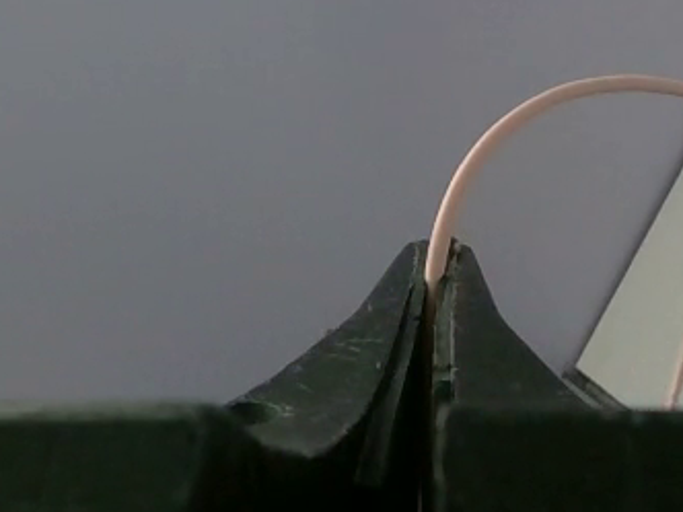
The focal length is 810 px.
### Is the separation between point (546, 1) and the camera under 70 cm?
No.

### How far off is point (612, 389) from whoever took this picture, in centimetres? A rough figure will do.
91 cm.

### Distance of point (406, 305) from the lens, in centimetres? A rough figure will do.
11 cm.

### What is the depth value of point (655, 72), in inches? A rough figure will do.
36 in.

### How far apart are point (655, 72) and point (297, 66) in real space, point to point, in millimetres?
436 mm.

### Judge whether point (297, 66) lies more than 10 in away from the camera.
Yes.

